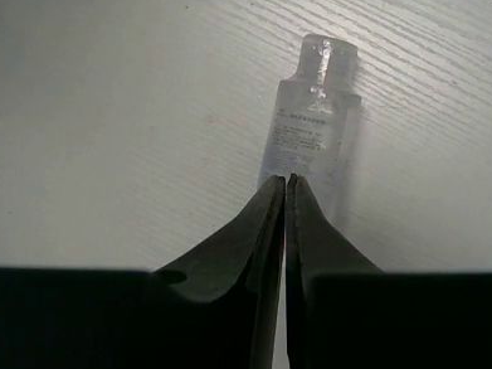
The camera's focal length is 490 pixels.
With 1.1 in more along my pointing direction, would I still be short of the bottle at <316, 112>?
yes

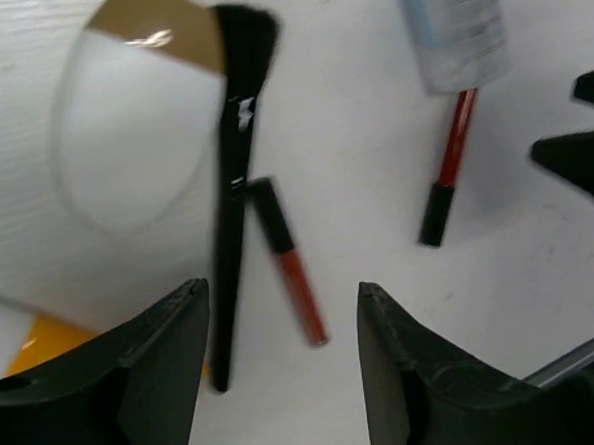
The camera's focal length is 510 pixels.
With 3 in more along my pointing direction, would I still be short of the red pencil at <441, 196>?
yes

